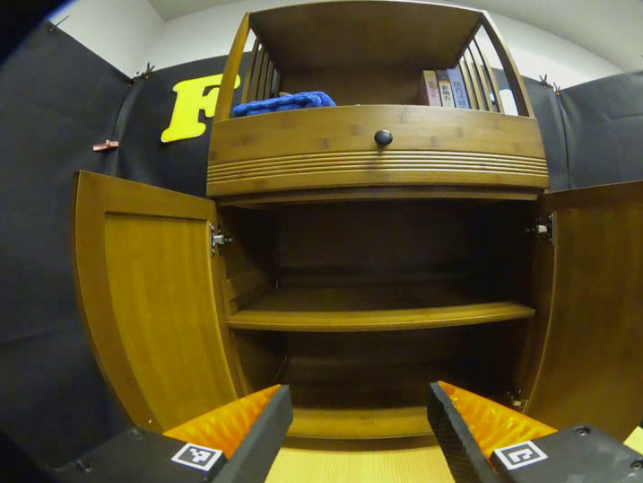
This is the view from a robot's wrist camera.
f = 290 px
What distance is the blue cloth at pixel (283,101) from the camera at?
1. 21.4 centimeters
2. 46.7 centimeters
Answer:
2. 46.7 centimeters
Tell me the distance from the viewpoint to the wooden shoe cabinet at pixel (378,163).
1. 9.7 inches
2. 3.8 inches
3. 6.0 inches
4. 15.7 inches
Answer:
4. 15.7 inches
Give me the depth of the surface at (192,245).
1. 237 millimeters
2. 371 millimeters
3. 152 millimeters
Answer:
2. 371 millimeters
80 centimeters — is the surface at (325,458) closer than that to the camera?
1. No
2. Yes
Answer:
2. Yes
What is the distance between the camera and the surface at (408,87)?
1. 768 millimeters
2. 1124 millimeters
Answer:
1. 768 millimeters
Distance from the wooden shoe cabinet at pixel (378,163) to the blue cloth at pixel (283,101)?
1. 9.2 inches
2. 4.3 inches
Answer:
1. 9.2 inches
